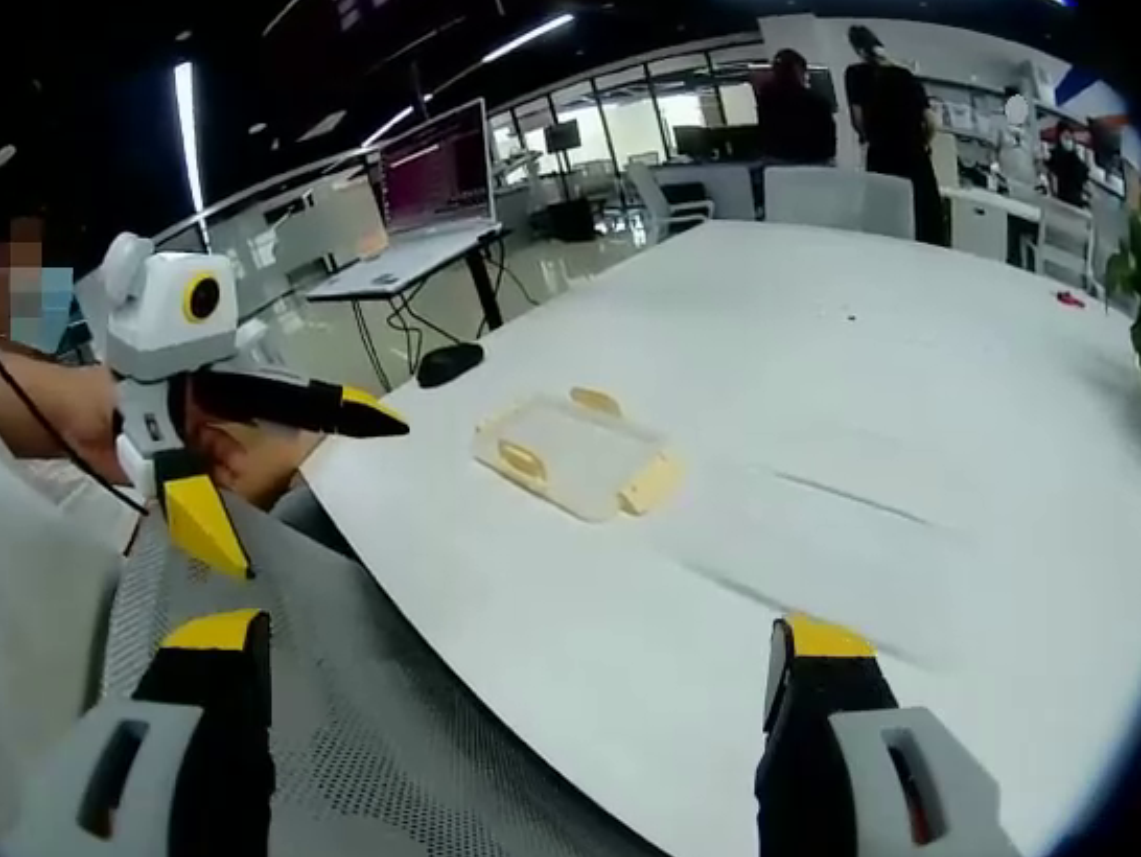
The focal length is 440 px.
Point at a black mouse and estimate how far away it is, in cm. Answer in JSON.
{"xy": [448, 364], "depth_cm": 59.5}
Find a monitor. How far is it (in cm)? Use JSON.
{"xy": [437, 166], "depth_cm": 76.8}
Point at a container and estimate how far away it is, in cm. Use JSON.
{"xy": [577, 456], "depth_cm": 37.9}
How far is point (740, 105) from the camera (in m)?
3.834
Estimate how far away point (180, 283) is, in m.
0.173
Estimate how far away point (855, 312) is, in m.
0.455
